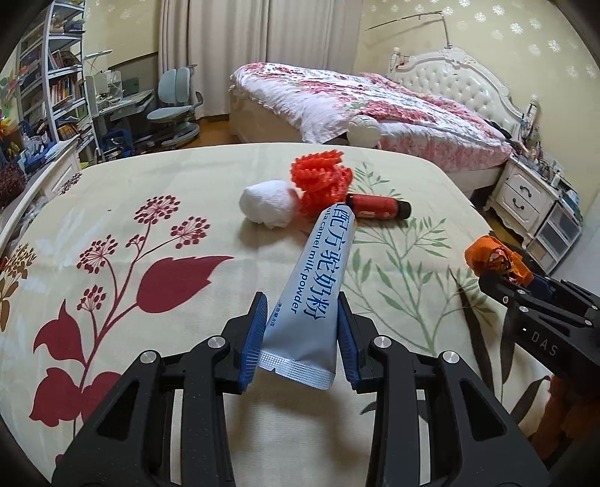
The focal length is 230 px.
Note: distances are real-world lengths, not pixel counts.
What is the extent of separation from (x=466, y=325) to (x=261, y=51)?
296.9cm

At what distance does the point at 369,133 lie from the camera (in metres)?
0.54

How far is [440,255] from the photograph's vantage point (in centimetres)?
20.3

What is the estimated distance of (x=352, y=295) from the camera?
0.17 meters

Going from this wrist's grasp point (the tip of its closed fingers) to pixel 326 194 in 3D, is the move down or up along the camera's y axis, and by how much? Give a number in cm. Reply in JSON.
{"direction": "up", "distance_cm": 7.5}

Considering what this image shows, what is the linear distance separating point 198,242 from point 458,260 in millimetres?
254

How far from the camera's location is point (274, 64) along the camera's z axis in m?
1.56

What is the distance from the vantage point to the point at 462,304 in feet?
0.53

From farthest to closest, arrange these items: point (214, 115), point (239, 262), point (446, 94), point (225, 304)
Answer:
point (214, 115) > point (446, 94) > point (239, 262) > point (225, 304)

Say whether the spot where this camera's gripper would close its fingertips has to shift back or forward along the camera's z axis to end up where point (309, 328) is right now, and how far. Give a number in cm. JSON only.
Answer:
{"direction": "back", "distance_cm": 2.7}

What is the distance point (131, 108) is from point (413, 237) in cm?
210.6

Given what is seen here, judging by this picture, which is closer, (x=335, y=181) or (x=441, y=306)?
(x=441, y=306)

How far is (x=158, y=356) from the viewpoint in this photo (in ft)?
0.20

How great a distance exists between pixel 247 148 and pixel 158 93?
2332 millimetres

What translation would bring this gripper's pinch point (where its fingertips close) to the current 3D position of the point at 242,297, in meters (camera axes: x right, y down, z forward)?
(-0.041, 0.004, 0.027)

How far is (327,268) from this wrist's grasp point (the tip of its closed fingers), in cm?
3.2

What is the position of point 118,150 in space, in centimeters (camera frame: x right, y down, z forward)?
(-127.1, -63.6, 114.3)

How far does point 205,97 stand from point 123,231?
2.73 meters

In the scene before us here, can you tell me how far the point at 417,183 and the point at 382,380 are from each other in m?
0.31

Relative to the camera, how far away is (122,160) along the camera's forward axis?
1.045ft

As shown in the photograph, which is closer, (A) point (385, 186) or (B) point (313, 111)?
(A) point (385, 186)

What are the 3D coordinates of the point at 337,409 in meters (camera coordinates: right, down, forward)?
(0.021, 0.097, 0.107)

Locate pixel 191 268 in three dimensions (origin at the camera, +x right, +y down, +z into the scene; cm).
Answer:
(-8.7, 2.1, 17.0)

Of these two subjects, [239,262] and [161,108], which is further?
[161,108]

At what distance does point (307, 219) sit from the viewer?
0.728 feet

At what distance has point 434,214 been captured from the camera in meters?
0.25

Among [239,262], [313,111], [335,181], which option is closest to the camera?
[239,262]
